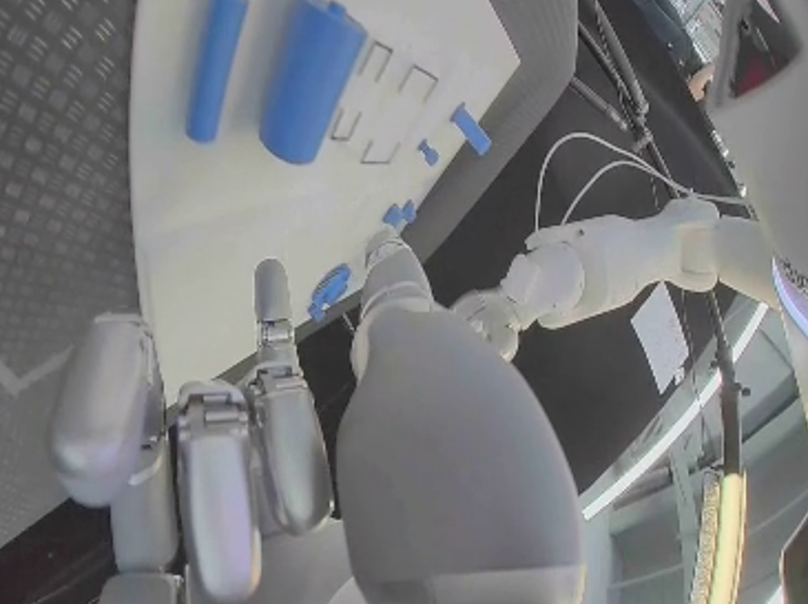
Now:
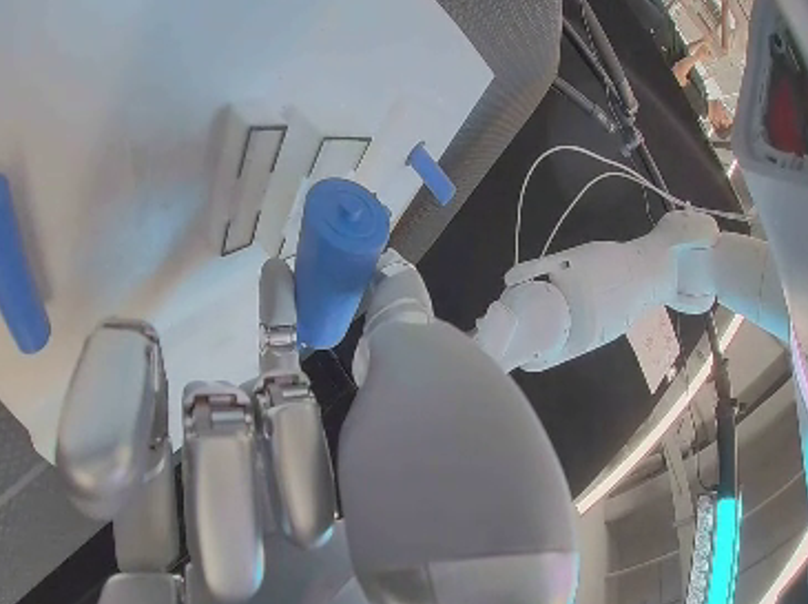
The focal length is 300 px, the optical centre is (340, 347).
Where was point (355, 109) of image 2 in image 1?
[424, 57]
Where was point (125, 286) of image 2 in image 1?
[256, 134]
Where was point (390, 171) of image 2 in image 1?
[439, 123]
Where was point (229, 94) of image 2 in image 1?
[360, 14]
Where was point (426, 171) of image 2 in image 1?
[468, 129]
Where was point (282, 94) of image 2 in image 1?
[387, 27]
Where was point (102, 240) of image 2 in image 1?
[261, 82]
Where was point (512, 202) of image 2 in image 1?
[531, 190]
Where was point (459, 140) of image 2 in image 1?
[489, 114]
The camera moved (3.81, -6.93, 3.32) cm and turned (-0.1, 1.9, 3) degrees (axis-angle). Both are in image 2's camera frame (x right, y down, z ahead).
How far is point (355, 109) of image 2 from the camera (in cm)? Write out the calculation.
Same point in image 1: (424, 57)
Lens distortion: too large to triangulate
Depth: about 14.2 cm
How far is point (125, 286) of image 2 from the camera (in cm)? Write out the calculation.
Same point in image 1: (256, 134)
Lens distortion: too large to triangulate
Depth: about 10.9 cm
